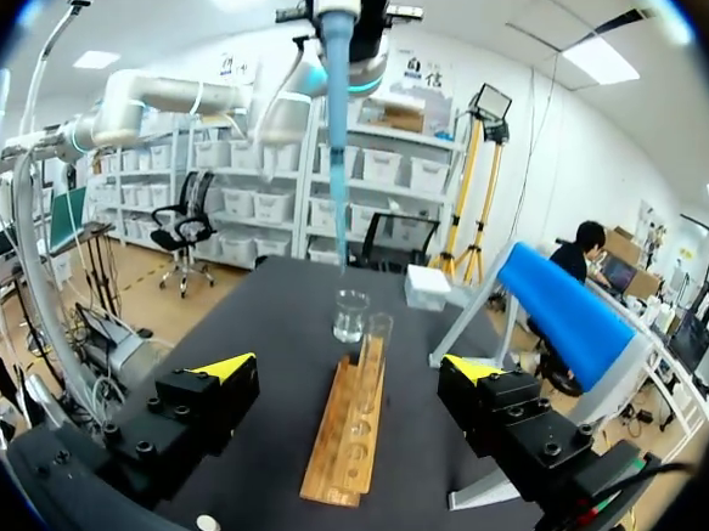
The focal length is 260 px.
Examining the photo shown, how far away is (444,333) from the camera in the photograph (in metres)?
0.557

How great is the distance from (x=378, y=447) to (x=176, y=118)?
2752 mm

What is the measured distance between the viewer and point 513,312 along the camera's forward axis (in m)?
0.395

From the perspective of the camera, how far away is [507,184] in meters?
2.133

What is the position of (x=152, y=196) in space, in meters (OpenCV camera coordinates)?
(-2.159, -0.753, 2.049)

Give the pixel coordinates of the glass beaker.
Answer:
(352, 315)

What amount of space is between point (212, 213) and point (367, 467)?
7.742 ft

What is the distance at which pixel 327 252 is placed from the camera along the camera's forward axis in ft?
6.948

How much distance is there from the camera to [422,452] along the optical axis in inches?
10.90

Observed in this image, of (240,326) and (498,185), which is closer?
(240,326)

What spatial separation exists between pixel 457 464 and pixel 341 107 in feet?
1.352

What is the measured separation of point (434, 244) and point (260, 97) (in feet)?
6.521

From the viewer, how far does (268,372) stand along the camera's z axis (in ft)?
1.256

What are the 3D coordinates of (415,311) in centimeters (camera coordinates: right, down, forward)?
(15.5, 11.7, 63.3)

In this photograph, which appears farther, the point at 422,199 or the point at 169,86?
the point at 422,199

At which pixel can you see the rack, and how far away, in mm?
(349, 446), 208 mm

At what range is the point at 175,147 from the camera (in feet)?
5.962

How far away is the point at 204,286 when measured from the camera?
75.88 inches

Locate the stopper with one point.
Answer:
(208,523)

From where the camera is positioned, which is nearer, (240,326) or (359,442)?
(359,442)
